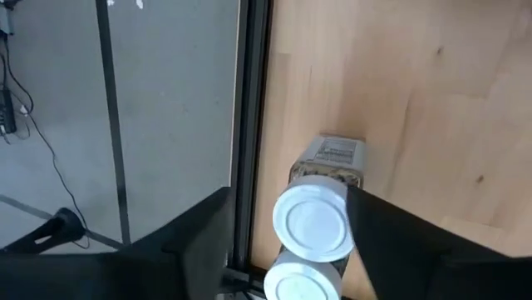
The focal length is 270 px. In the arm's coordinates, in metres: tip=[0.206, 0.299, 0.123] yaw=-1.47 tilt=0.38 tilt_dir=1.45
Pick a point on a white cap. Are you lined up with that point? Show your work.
White cap: pixel (311, 223)
Where the gripper would land: (309, 177)
Gap right in the picture ≈ 0.004 m
Gap up in the picture ≈ -0.021 m
Picture right, in the arm's axes = (cos(yaw), sin(yaw)) = (cos(-1.47), sin(-1.47)) = (0.101, -0.995)
Picture up, in the arm's axes = (-sin(yaw), cos(yaw)) = (0.995, 0.101)
Move = gap right × picture right + gap up × picture up = 0.004 × (0.101, -0.995) + (-0.021) × (0.995, 0.101) = (-0.020, -0.006) m
Target = tip + move = (0.206, 0.299) + (-0.020, -0.006) = (0.186, 0.293) m
Distance to move = √((-0.020)² + (-0.006)²) = 0.021 m
Lined up (within 0.02 m)? 0.021 ≥ 0.02, so no
